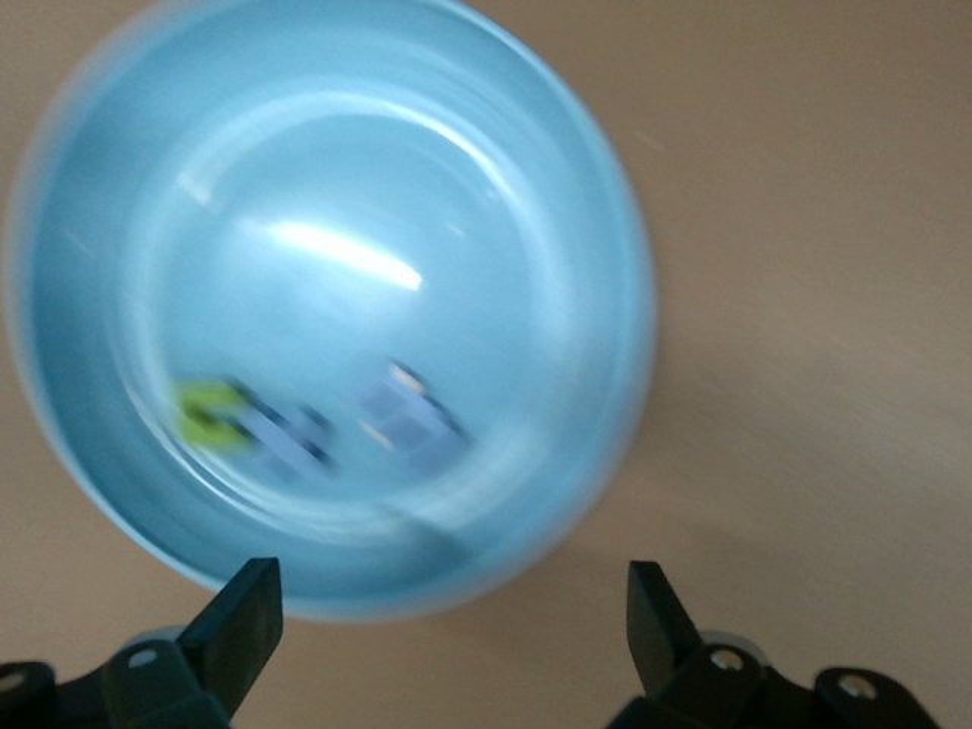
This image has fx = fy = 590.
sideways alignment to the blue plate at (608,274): Right 47 mm.
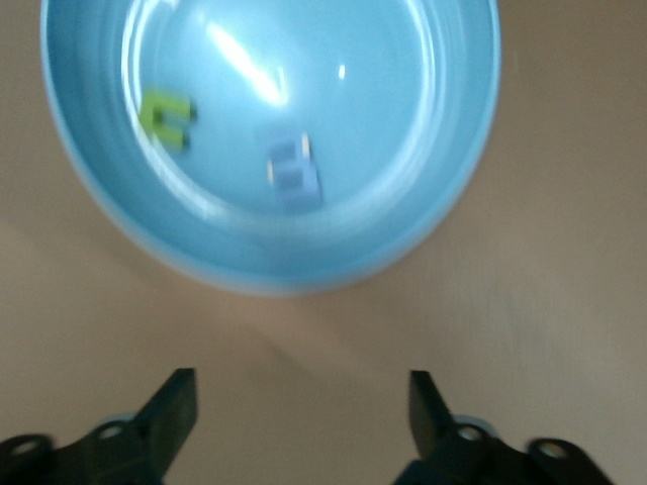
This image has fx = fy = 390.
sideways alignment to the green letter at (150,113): Left 76 mm.
